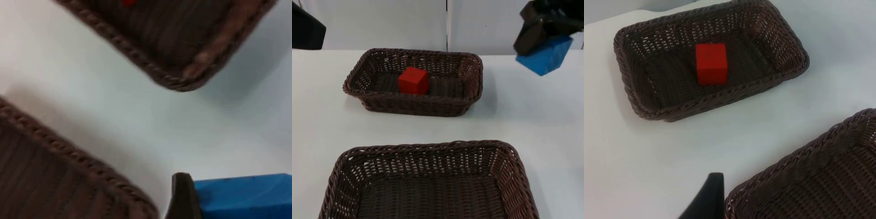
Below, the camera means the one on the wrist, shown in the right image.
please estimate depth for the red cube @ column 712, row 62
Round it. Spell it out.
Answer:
forty-five centimetres
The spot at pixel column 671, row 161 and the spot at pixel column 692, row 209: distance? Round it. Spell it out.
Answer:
thirty-five centimetres
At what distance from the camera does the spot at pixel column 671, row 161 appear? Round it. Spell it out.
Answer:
forty-four centimetres
